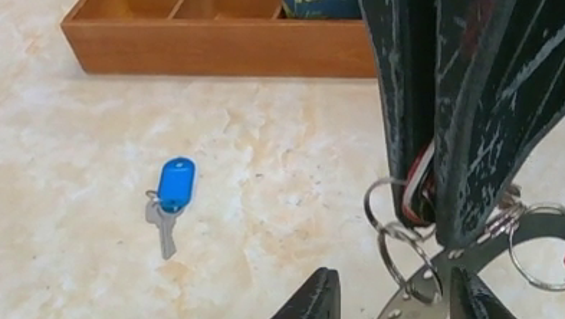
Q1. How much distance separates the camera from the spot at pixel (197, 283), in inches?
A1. 15.1 in

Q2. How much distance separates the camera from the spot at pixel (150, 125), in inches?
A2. 19.7 in

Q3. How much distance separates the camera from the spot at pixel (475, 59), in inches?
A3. 3.9 in

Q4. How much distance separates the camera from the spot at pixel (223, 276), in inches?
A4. 15.0 in

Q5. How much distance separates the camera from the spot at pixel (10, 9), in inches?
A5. 26.4 in

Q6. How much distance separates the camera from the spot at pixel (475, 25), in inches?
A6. 3.8 in

